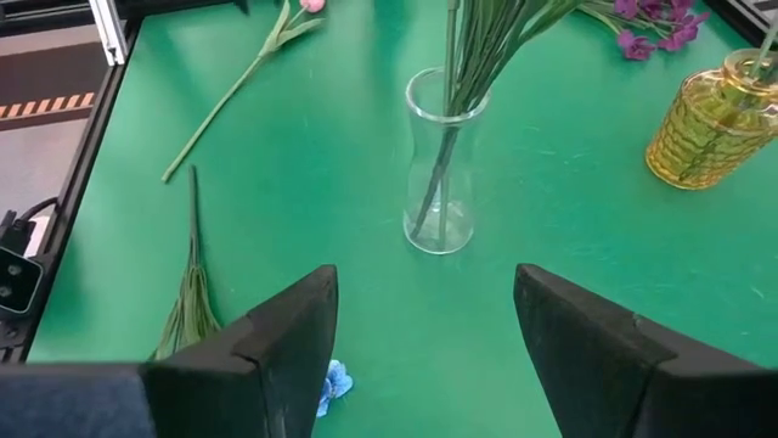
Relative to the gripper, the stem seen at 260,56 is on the left.
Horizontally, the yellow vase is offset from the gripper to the right.
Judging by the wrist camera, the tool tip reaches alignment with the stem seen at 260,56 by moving up.
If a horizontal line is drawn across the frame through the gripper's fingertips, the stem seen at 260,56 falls above it.
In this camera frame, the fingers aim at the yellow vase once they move up.
